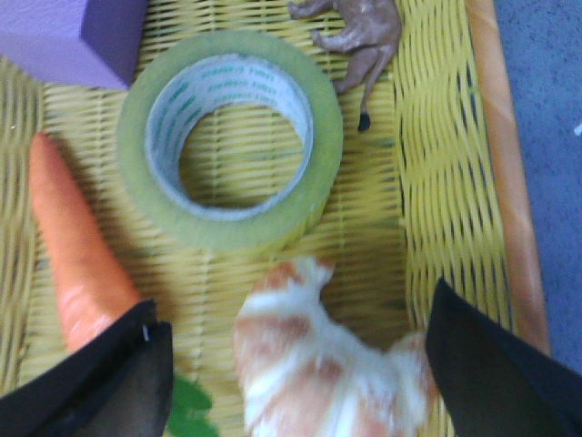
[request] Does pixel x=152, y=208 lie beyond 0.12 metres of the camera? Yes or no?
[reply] yes
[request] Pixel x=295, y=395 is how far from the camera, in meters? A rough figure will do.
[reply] Maybe 0.19 metres.
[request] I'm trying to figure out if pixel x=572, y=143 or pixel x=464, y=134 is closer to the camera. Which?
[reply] Pixel x=464, y=134 is in front.
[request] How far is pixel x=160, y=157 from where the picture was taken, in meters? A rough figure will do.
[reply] Close to 0.23 metres.
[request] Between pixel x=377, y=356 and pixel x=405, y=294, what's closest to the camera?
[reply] Pretty sure it's pixel x=377, y=356.
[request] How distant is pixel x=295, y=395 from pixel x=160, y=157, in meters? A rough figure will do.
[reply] I'd say 0.13 metres.
